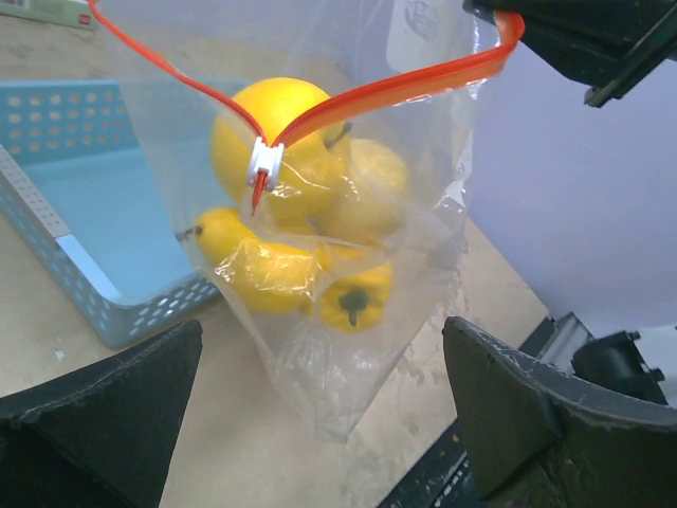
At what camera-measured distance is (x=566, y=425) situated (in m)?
0.07

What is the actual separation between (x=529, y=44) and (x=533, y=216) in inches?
24.61

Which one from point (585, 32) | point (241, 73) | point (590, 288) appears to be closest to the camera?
point (585, 32)

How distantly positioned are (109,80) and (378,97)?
1.054 ft

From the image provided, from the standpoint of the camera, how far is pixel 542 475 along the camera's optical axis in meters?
0.08

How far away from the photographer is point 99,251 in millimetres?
350

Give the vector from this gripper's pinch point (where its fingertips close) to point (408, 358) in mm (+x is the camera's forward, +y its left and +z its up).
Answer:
(326, -83, -91)

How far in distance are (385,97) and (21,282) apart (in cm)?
30.6

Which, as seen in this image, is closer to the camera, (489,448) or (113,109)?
(489,448)

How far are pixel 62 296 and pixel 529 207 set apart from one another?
732mm

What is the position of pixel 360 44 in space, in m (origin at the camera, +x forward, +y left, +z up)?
(0.935, -0.037, 0.486)

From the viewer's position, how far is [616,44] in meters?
0.19

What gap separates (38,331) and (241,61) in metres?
0.56

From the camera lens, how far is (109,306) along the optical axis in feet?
0.83

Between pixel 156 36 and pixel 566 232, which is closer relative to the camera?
pixel 156 36

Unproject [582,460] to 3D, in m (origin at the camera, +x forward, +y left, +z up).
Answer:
(0.065, -0.038, -0.032)

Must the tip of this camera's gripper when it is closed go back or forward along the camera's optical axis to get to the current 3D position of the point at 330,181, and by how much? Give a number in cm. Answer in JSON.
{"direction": "forward", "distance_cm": 5.4}

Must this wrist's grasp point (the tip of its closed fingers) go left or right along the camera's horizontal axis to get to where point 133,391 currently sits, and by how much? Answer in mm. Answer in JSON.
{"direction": "left", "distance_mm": 42}

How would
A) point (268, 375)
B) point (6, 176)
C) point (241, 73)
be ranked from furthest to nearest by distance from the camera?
1. point (241, 73)
2. point (268, 375)
3. point (6, 176)

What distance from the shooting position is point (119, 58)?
517mm

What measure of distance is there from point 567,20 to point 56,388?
230 mm

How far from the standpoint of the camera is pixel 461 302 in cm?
60.4

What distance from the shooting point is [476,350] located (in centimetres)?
11.3

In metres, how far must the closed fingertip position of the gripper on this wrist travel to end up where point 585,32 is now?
0.18

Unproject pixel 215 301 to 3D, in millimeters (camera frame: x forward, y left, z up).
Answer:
(384, 120, -40)

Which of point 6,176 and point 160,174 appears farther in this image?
point 160,174

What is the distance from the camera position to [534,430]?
0.08 meters
